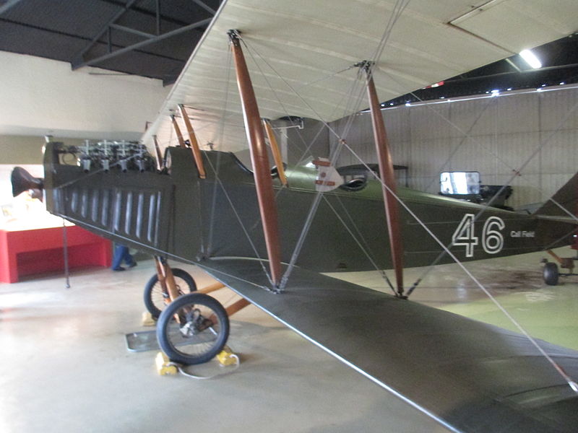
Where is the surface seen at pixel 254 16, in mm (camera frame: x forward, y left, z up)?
(2459, 206, 1202)

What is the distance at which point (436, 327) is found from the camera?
1.98 metres

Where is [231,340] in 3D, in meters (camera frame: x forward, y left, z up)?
(3.92, 0.55, -1.19)

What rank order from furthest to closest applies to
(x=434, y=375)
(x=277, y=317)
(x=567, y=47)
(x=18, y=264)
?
1. (x=567, y=47)
2. (x=18, y=264)
3. (x=277, y=317)
4. (x=434, y=375)

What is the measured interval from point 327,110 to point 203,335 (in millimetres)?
2705

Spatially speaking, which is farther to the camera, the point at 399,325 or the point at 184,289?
the point at 184,289

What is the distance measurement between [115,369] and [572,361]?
3.14 meters

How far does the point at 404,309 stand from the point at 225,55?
2.22m

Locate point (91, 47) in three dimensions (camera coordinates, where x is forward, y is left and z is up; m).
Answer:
(8.94, 4.31, 3.69)

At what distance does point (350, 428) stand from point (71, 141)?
8.82 m

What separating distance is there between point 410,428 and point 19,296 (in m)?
5.88

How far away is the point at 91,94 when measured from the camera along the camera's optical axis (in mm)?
9203

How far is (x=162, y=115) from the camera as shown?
15.3 feet

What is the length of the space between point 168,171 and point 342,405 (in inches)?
98.2

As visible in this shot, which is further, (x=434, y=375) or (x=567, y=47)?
(x=567, y=47)

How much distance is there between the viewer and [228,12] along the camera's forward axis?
2.42 metres

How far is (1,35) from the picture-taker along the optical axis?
764 centimetres

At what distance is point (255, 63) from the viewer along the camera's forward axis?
10.4 ft

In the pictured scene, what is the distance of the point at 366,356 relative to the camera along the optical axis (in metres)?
1.60

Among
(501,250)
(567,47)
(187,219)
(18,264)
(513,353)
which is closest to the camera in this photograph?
(513,353)

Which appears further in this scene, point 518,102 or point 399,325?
point 518,102

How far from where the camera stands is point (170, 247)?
3.77m

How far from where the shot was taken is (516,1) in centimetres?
226
